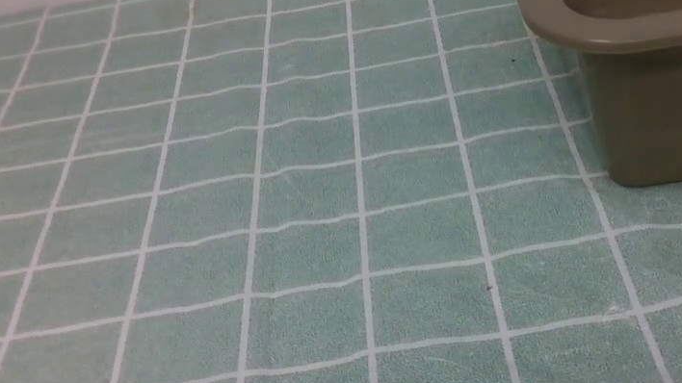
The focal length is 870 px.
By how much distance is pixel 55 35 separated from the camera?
0.548m

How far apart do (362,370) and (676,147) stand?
0.481 ft

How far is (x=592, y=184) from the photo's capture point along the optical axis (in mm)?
354

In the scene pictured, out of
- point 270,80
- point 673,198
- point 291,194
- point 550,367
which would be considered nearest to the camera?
point 550,367

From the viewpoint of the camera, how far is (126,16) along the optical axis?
0.553m

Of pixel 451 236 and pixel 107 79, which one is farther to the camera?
pixel 107 79

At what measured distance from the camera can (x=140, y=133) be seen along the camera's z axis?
44.8 centimetres

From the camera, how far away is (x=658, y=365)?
0.912 feet

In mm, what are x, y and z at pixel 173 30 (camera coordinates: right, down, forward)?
(-97, -94, 529)

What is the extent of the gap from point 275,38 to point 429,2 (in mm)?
89

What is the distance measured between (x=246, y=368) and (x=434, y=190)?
11.4 centimetres

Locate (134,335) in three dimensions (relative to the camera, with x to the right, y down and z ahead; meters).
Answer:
(-0.078, 0.055, 0.337)

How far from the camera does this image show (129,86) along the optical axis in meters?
0.486

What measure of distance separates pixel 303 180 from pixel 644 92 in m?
0.157

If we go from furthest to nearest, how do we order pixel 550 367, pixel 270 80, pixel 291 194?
pixel 270 80 > pixel 291 194 > pixel 550 367

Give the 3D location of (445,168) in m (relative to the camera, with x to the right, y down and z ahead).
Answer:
(0.046, -0.010, 0.381)

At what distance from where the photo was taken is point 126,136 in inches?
17.66

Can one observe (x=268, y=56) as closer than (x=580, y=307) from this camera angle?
No

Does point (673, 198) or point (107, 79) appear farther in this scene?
point (107, 79)

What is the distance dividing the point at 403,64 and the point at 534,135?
96mm

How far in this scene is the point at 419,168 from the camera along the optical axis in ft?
1.262

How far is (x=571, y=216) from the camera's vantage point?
13.45 inches

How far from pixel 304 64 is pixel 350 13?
0.179ft
